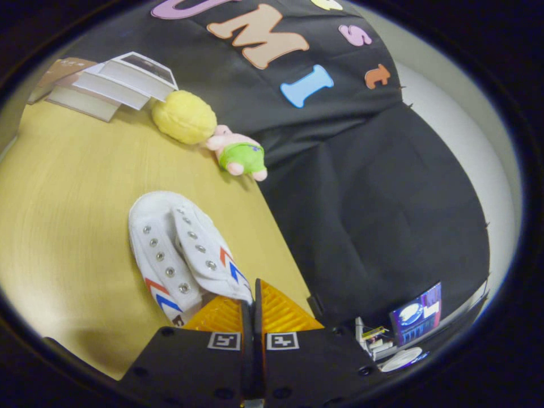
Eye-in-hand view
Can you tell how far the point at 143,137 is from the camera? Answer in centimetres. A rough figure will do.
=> 25 centimetres
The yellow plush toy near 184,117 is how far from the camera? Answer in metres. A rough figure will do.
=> 0.29 metres
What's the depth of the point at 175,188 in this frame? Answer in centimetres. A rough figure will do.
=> 28 centimetres
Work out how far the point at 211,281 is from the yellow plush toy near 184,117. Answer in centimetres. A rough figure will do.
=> 33 centimetres
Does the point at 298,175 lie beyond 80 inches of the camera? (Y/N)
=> N
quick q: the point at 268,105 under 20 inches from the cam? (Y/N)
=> N
